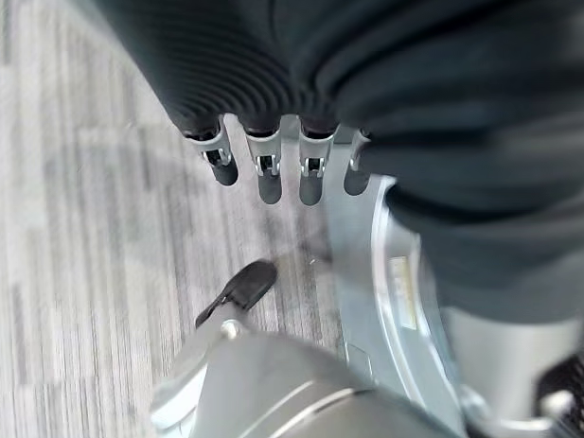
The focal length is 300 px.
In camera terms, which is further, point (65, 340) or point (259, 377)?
point (65, 340)

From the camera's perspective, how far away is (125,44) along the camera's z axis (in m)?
0.067

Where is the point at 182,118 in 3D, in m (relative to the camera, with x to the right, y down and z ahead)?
(-0.035, -0.032, 0.097)

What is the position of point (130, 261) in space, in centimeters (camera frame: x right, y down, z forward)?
(-30.8, 8.2, 56.7)

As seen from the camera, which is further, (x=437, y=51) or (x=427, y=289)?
(x=427, y=289)

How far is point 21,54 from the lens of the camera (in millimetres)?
568

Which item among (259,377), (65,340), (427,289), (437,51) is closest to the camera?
(437,51)

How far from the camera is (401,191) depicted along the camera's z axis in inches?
2.69

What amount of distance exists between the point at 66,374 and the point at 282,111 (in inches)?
27.06

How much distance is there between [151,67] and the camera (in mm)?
72

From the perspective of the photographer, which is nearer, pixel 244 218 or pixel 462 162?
pixel 462 162

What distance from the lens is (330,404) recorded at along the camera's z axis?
123 mm

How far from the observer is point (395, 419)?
114 millimetres

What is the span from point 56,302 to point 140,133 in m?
0.347

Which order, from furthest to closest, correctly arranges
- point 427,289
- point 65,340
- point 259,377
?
point 65,340 > point 427,289 > point 259,377

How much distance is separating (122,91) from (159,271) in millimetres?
351

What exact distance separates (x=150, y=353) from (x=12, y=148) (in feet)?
1.495

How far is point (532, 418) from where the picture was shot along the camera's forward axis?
0.298ft

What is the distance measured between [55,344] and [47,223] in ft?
0.728

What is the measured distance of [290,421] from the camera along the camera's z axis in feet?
0.401

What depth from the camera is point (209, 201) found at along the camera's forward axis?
23.15 inches

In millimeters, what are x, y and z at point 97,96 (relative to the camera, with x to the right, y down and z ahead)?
(-364, -230, 578)

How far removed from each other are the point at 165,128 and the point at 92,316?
1.246 feet
